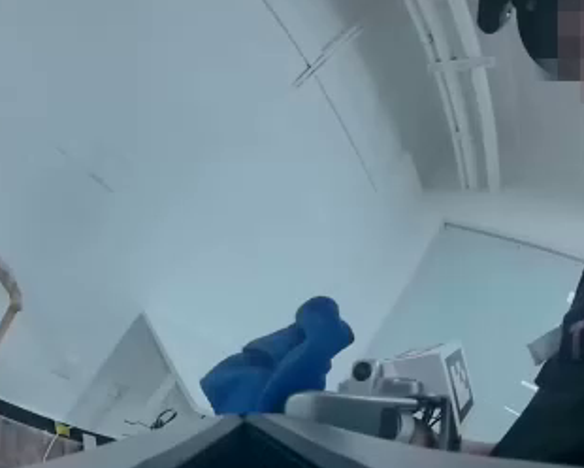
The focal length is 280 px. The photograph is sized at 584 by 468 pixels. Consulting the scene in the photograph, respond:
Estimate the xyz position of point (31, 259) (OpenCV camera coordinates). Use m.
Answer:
(-0.901, 0.058, 0.732)

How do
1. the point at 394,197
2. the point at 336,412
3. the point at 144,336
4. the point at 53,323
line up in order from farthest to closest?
the point at 394,197 → the point at 144,336 → the point at 53,323 → the point at 336,412

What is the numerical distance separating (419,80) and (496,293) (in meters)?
1.697

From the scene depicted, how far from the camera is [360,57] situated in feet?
5.626

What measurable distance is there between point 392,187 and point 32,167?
2.136m

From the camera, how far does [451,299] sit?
176.7cm

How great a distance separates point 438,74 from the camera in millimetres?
1764

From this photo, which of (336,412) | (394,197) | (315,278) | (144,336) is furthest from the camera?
(394,197)

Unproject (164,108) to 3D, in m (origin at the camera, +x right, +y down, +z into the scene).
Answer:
(-0.471, -0.504, 1.004)

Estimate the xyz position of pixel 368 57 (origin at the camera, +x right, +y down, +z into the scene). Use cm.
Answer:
(52.1, -114.2, 176.3)

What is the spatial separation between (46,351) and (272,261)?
1133mm

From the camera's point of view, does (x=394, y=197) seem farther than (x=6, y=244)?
Yes

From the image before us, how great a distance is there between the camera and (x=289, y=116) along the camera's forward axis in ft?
4.621

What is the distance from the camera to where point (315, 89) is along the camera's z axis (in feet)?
4.937

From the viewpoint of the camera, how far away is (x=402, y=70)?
2.038 m

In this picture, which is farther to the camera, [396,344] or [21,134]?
[396,344]

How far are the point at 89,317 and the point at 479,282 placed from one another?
2.206 m

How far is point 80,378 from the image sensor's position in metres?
0.874

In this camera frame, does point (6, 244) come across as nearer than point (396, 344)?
Yes

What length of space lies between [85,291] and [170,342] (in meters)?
0.393

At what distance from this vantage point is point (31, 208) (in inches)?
28.40

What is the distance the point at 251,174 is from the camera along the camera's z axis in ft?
4.301

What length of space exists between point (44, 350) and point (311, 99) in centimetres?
172.4
